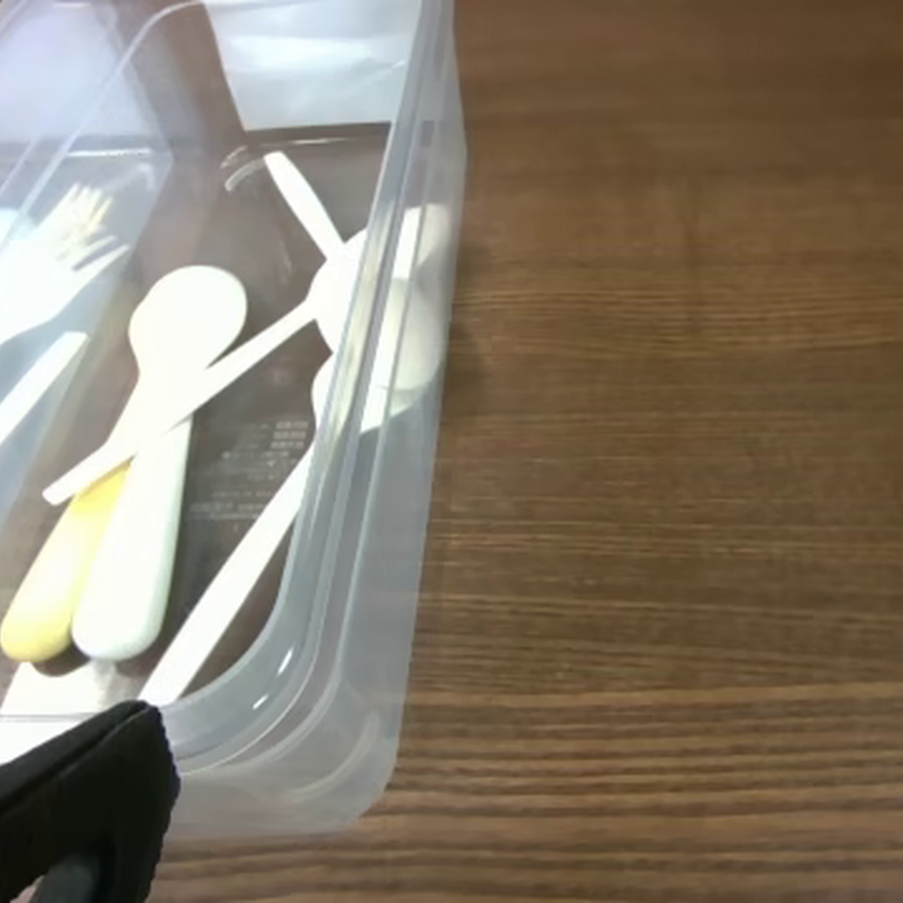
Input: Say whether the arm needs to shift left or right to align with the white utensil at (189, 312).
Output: Left.
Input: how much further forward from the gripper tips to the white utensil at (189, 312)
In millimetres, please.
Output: About 217 millimetres.
